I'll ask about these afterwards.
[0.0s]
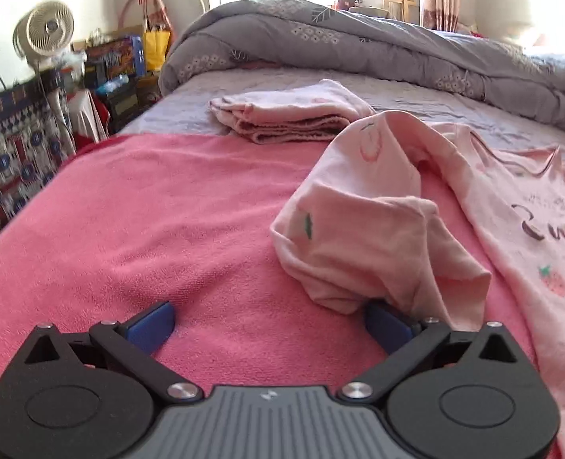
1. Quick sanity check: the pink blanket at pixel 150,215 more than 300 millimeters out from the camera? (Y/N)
N
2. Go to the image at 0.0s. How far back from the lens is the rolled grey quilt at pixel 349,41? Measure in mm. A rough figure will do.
709 millimeters
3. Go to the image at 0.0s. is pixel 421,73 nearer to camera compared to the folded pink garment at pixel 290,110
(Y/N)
N
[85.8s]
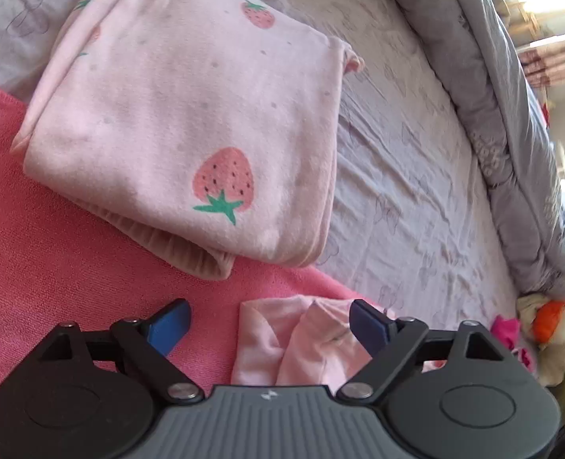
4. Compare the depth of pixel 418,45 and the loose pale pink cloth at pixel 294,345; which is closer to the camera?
The loose pale pink cloth at pixel 294,345
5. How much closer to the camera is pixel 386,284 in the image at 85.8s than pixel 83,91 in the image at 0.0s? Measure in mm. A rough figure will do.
862 millimeters
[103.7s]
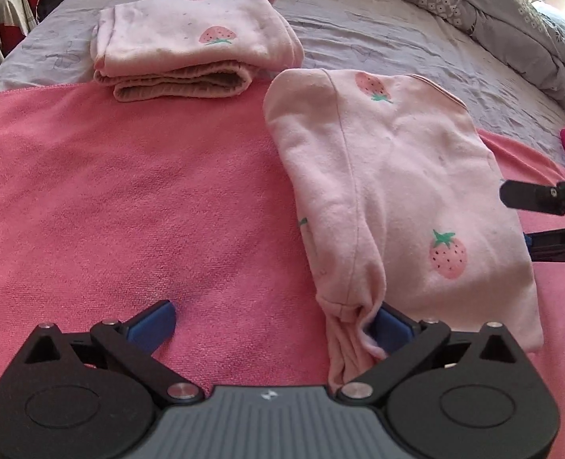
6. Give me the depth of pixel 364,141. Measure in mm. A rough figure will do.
175 millimeters
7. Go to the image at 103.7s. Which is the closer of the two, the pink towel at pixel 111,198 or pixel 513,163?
The pink towel at pixel 111,198
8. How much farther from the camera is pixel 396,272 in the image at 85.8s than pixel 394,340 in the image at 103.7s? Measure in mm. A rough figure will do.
194 millimeters
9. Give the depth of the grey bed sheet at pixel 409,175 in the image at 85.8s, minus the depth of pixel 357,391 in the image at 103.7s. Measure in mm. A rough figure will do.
278 millimeters
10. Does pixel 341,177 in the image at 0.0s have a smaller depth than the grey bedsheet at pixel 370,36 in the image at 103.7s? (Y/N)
Y
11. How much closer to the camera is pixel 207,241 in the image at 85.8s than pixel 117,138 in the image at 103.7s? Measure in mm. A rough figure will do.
50 millimeters
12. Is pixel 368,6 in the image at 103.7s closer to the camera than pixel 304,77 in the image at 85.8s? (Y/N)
N
